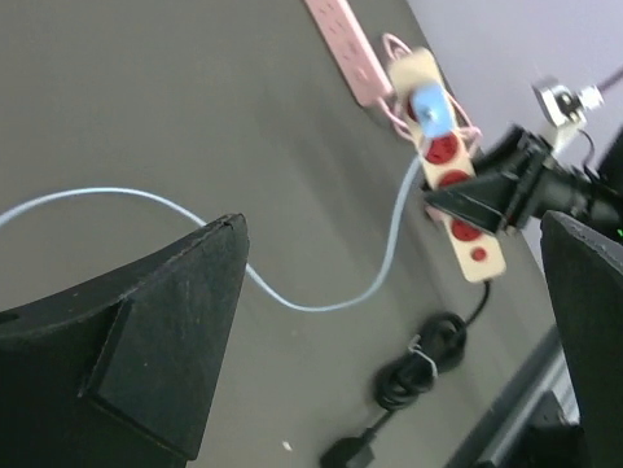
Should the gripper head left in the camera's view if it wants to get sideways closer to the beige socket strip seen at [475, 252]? no
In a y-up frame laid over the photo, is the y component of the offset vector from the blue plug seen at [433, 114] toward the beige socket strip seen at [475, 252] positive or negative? negative
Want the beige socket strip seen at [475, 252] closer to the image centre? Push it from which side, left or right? right
